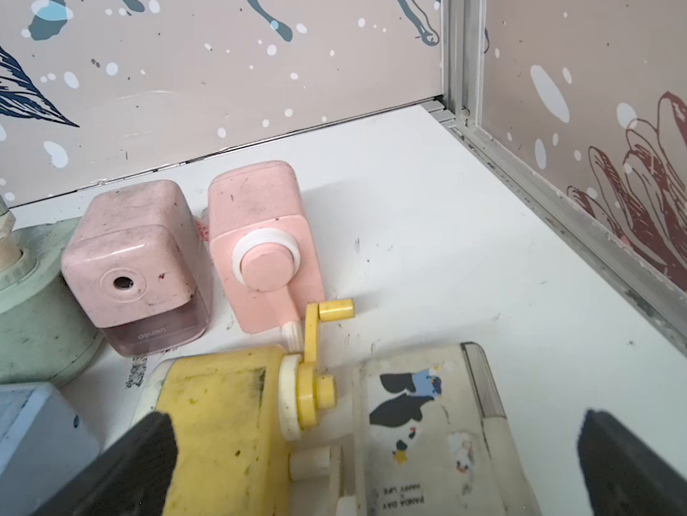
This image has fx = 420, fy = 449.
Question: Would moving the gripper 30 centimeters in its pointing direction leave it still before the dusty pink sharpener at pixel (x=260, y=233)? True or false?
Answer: false

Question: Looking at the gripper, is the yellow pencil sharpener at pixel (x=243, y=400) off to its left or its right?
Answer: From what I can see, left.

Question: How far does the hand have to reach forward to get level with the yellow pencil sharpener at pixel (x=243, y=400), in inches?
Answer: The yellow pencil sharpener at pixel (x=243, y=400): 2.3 inches.

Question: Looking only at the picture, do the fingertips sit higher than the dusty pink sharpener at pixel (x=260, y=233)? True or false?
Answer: False.

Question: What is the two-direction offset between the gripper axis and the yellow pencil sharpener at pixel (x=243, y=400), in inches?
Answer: Move 2.3 inches to the left and 2.5 inches down.

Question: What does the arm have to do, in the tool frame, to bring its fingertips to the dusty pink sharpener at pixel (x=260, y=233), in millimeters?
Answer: In the end effector's own frame, reaching the dusty pink sharpener at pixel (x=260, y=233) takes a move of 63 millimeters to the left, 25 millimeters down and 123 millimeters forward.

